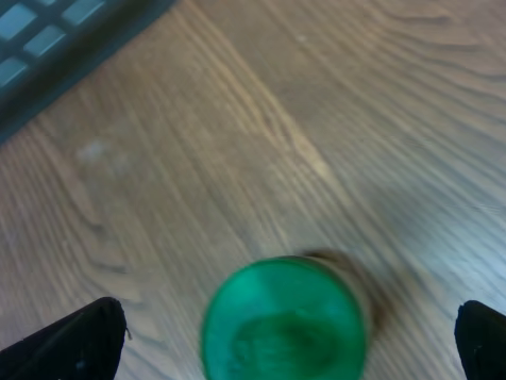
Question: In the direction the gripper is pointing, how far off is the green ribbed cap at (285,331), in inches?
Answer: about 0.9 inches

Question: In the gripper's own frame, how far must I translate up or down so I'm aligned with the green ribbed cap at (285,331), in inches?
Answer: 1.2 inches down

